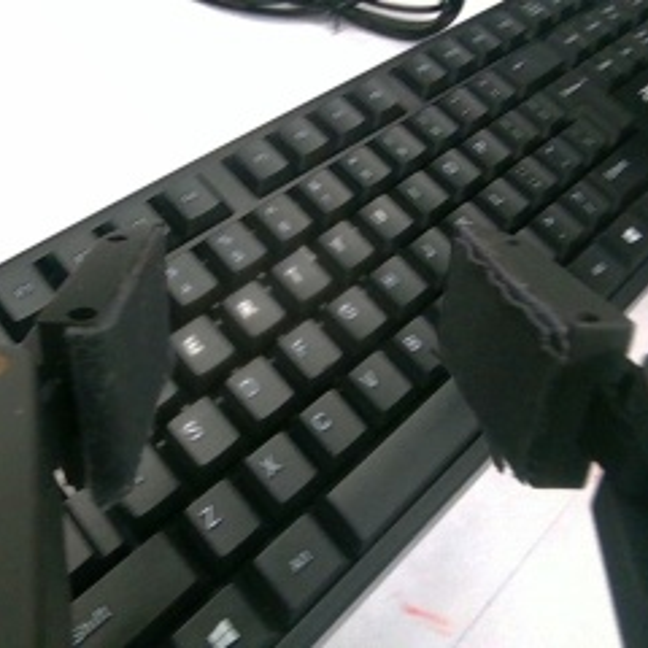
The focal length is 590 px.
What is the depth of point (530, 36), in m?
0.25
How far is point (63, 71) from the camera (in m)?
0.23
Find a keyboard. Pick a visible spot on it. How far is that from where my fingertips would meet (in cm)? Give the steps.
Where the fingertips would meet: pixel (293, 298), depth ≈ 10.8 cm
Keyboard: pixel (568, 125), depth ≈ 23.1 cm
Ahead = object depth − fingertip depth = 23.1 − 10.8 = 12.3 cm
Right of the fingertips ≈ 11.5 cm
Down from the fingertips ≈ -7.4 cm
Distance = √(ahead² + right² + down²) = √(12.3² + 11.5² + (-7.4)²) = 18.4 cm
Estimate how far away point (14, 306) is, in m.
0.15
